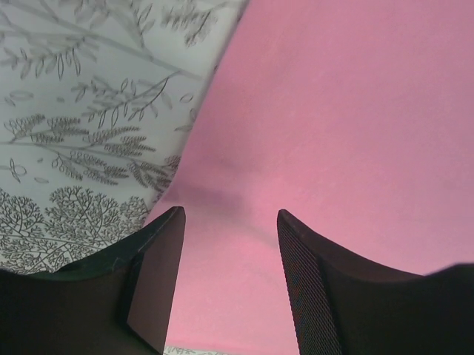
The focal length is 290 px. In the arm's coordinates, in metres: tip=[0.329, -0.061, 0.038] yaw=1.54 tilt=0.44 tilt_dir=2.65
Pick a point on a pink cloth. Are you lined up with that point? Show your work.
Pink cloth: pixel (336, 121)
Spot straight below the gripper: (219, 188)
Gap right in the picture ≈ 0.068 m
Gap up in the picture ≈ 0.038 m
Picture right, in the arm's axes = (cos(yaw), sin(yaw)) = (cos(1.54), sin(1.54)) = (0.031, 1.000)
Picture up, in the arm's axes = (-sin(yaw), cos(yaw)) = (-1.000, 0.031)
Move = gap right * picture right + gap up * picture up = 0.068 * (0.031, 1.000) + 0.038 * (-1.000, 0.031) = (-0.036, 0.069) m
Goal = tip + move = (0.329, -0.061) + (-0.036, 0.069) = (0.293, 0.008) m
Distance to move = sqrt((-0.036)^2 + 0.069^2) = 0.078 m
Lined up (within 0.02 m)? 0.078 >= 0.02, so no
